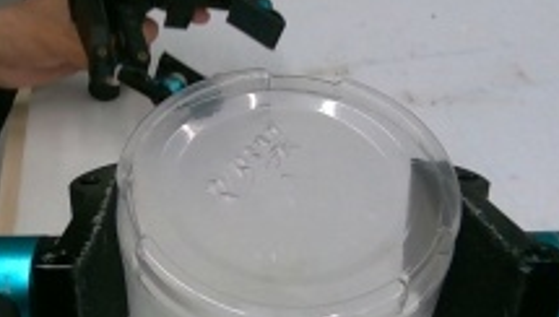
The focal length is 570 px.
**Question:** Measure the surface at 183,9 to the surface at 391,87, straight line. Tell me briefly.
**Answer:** About 169 mm apart.

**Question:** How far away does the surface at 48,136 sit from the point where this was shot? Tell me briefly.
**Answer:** It's roughly 387 mm from the lens.

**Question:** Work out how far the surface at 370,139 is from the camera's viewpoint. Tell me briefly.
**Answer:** Around 96 mm.

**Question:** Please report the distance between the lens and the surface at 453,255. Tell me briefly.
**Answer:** I'd say 93 mm.

